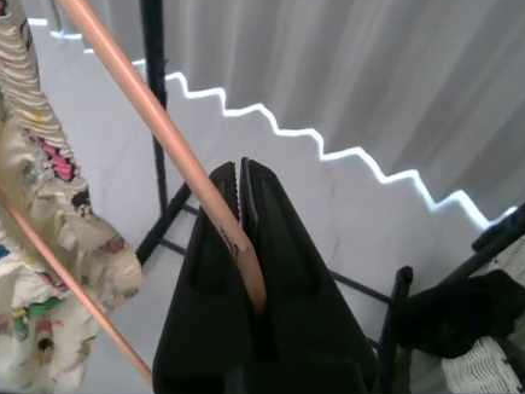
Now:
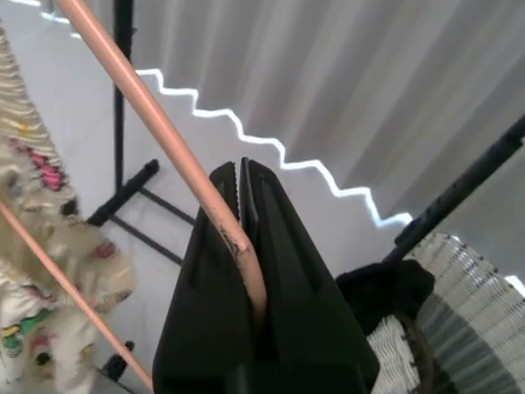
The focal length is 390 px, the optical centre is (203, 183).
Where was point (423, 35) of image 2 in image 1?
[471, 7]
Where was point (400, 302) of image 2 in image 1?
[497, 323]
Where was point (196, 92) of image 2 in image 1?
[222, 91]
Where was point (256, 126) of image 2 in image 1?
[291, 118]
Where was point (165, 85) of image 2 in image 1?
[190, 88]
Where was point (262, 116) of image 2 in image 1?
[297, 106]
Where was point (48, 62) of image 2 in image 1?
[69, 82]
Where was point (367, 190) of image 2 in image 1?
[415, 172]
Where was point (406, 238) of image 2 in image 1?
[486, 245]
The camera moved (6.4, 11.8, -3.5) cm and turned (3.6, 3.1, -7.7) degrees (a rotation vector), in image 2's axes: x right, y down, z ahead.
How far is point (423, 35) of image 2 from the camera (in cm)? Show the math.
Same point in image 1: (471, 7)
Lens distortion: small
Corrected for the turn = (471, 7) rotated by (-3.6, -3.1, 7.7) degrees = (454, 75)
Shift in y = 75 - 35 = 40 px
Pixels from centre = 75 - 183 = -108 px
Depth = (focal length * move down - pixels from centre * move ahead) / shift = (390 * 11.8 - (-108) * (-3.5)) / 40 = (4602 - 378) / 40 = 4224 / 40 = 105.6 cm
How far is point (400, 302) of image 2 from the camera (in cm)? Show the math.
Same point in image 1: (497, 323)
Lens distortion: too large to triangulate
Estimated depth ~ 64.1 cm
